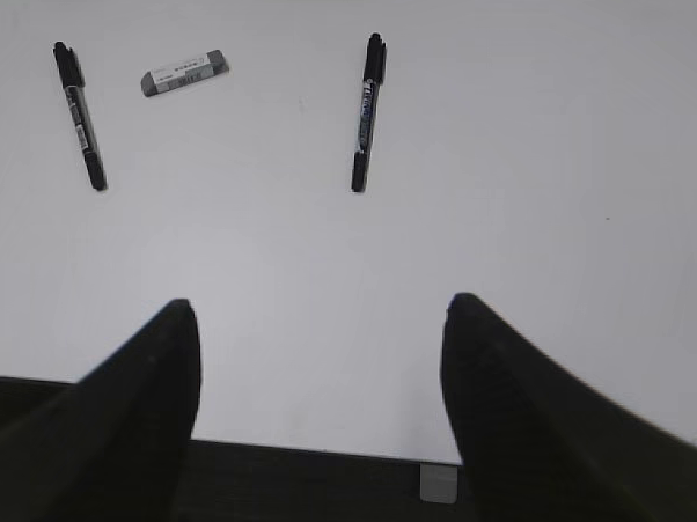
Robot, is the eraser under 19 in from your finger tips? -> yes
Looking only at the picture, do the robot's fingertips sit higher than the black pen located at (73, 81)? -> No.
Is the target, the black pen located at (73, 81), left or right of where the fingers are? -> I'd say left.
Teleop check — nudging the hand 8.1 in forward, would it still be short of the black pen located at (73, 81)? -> yes
